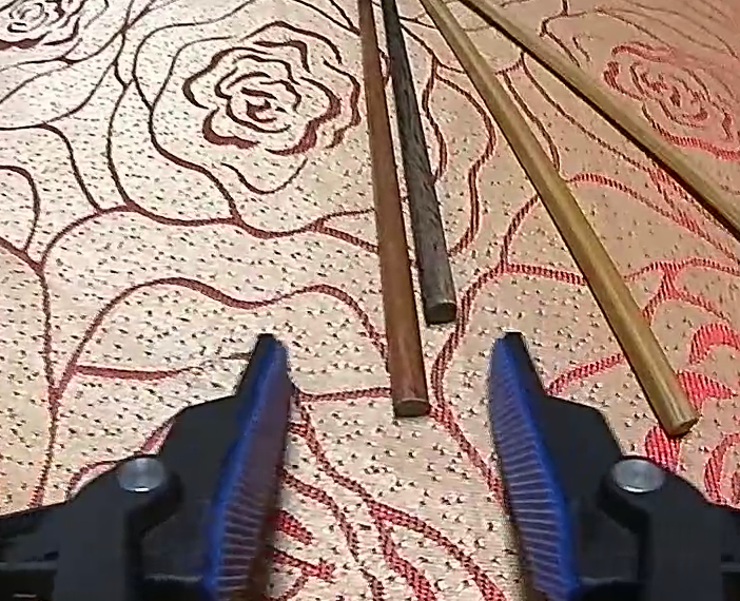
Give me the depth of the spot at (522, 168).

About 7.0 inches.

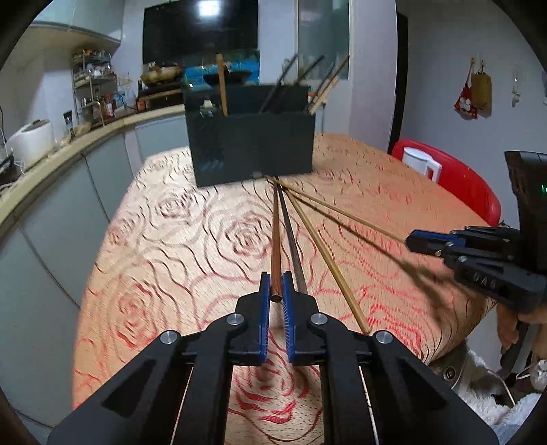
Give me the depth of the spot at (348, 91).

About 34.0 inches.

